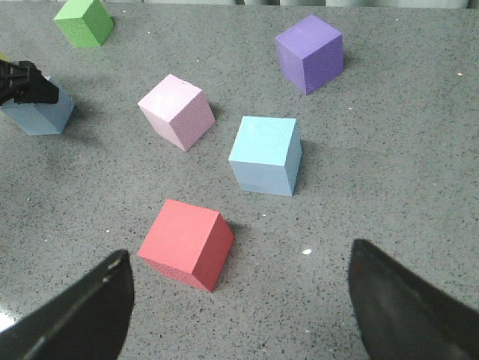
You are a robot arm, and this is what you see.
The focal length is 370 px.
After rotating the image 180 degrees, is the block at pixel (310,46) on the left or right of the pink cube at pixel (177,109)? Return JSON.
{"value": "left"}
If the photo were rotated 180 degrees, would the block at pixel (310,46) be to the left or right of the pink cube at pixel (177,109)? Return JSON.
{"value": "left"}
